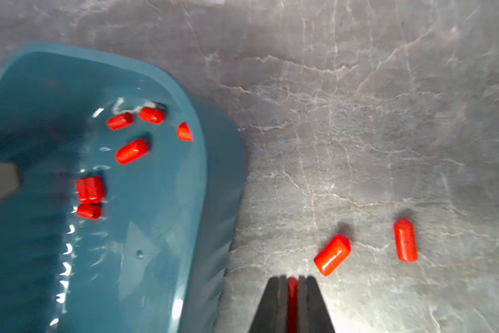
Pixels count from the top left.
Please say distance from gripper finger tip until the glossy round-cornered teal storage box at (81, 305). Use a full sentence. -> The distance separating the glossy round-cornered teal storage box from the fingertips is 8.5 inches.
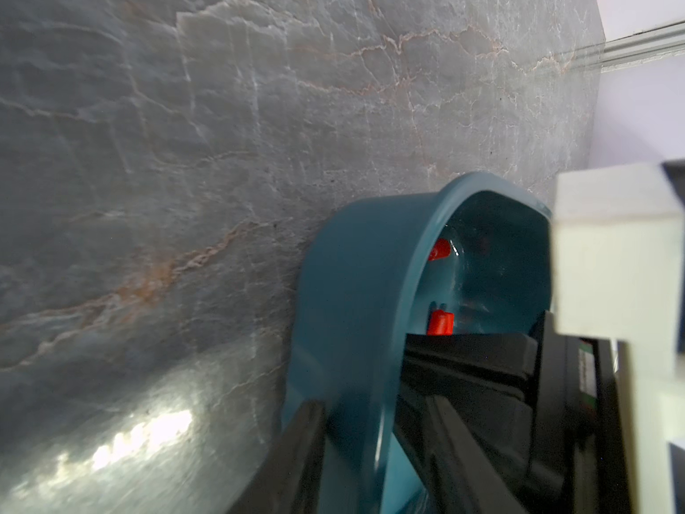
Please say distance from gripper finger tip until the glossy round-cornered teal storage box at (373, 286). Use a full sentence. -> The distance separating the glossy round-cornered teal storage box from the fingertips is 1.5 inches.
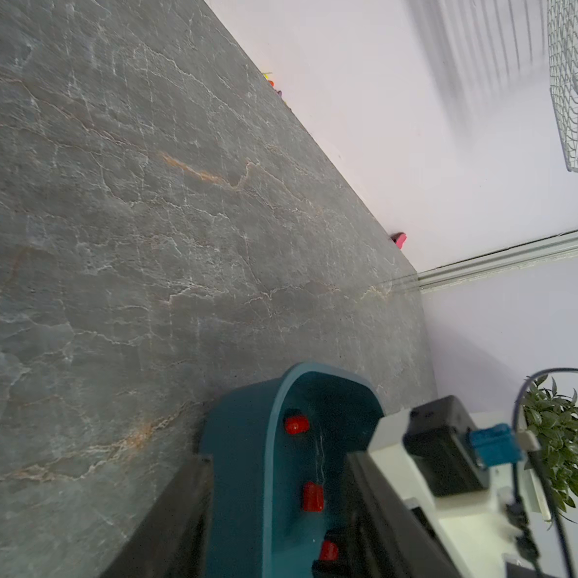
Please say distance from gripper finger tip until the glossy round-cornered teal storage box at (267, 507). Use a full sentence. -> The distance separating the glossy round-cornered teal storage box from the fingertips is 2.1 inches.
